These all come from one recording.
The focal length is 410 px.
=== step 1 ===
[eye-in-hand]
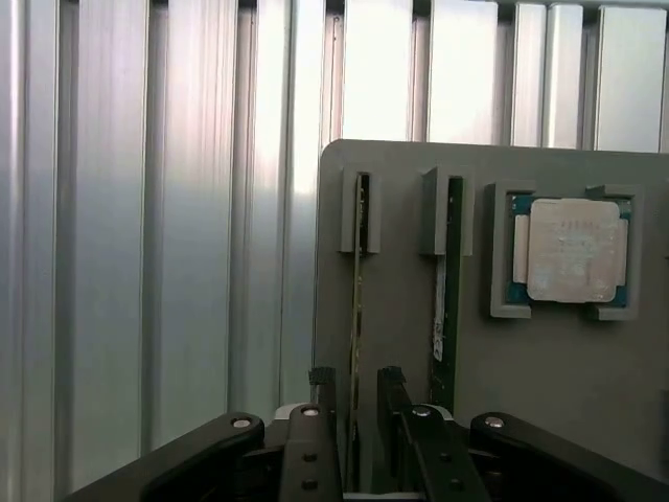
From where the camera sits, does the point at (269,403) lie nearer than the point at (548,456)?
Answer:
no
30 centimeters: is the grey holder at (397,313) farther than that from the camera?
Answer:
no
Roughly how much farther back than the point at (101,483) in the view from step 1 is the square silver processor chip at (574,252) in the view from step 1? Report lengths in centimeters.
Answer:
9.6 centimeters
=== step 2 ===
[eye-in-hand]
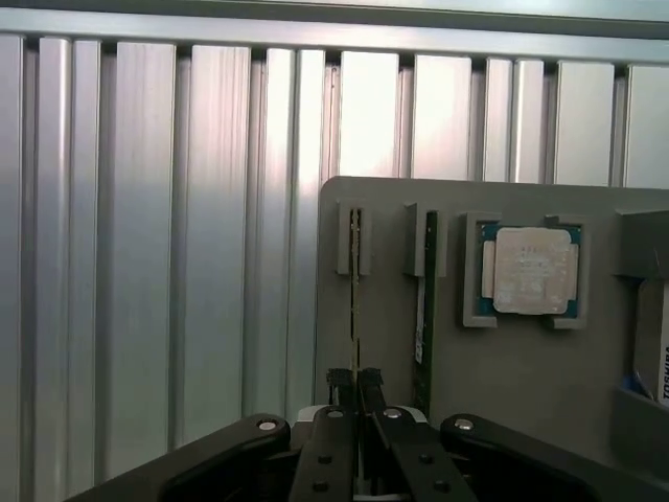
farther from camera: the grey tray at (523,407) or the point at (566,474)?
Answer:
the grey tray at (523,407)
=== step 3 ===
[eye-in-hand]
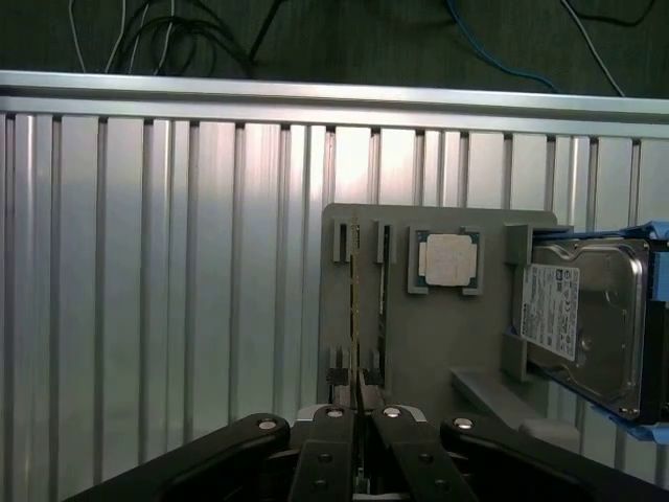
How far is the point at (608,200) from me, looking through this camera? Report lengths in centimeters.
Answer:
37.2 centimeters
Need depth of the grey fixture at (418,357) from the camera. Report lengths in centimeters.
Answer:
36.1 centimeters
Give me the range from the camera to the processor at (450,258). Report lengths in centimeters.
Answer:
34.7 centimeters
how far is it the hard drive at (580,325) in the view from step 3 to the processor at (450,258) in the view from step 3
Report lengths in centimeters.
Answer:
11.3 centimeters
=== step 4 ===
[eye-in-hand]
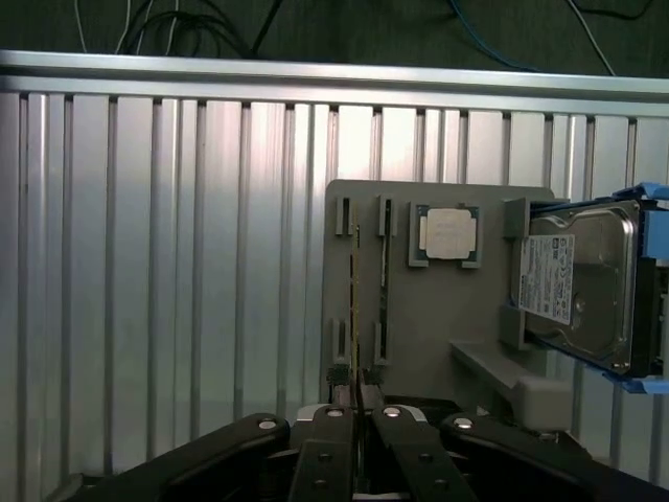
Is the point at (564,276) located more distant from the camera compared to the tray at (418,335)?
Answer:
no
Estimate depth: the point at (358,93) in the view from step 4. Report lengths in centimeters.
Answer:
37.4 centimeters
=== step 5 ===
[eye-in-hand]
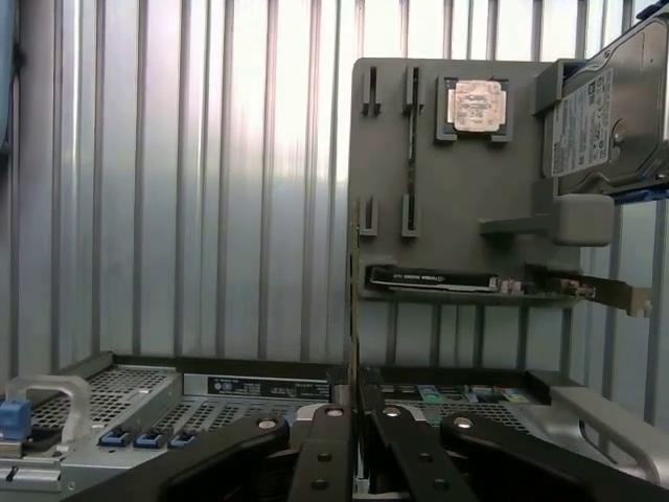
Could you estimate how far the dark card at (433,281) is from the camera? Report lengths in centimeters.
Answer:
29.6 centimeters
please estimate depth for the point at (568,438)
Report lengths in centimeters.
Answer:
27.0 centimeters
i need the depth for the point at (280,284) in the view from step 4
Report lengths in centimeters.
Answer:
37.6 centimeters
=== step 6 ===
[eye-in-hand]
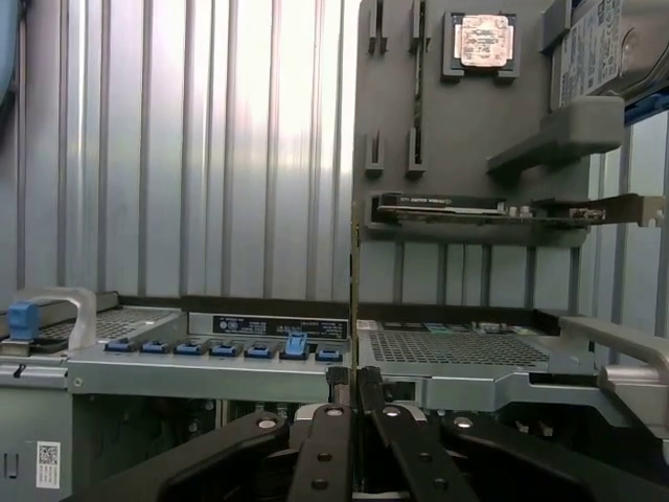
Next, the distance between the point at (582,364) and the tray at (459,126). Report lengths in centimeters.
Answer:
22.4 centimeters
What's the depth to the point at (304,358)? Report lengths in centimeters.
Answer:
23.1 centimeters
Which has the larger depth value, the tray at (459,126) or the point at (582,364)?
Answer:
the tray at (459,126)
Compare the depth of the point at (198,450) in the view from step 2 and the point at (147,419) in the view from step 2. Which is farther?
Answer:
the point at (147,419) in the view from step 2
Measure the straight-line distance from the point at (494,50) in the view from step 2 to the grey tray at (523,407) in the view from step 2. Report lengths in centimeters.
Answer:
19.4 centimeters
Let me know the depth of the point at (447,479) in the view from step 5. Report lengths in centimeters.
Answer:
7.6 centimeters
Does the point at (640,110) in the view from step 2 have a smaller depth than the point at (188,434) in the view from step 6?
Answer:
yes
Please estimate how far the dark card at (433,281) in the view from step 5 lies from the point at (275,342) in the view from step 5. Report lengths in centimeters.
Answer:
16.1 centimeters
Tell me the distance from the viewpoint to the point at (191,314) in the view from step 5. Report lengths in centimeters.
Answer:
38.0 centimeters
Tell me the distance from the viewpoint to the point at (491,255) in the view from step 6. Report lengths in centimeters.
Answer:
37.3 centimeters
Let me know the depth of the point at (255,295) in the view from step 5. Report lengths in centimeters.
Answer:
37.9 centimeters
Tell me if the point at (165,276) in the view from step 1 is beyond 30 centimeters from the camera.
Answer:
no
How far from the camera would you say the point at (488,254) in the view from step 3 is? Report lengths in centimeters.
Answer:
36.1 centimeters
